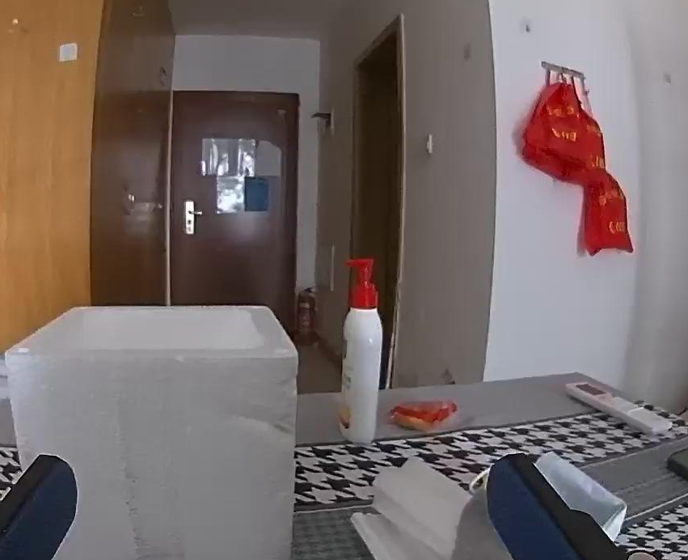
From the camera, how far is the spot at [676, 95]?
1777 mm
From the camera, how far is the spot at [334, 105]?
3546 mm
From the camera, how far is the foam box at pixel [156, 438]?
267 mm
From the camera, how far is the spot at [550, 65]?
1575 mm
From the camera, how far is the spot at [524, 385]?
748 mm
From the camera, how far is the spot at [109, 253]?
1646 mm
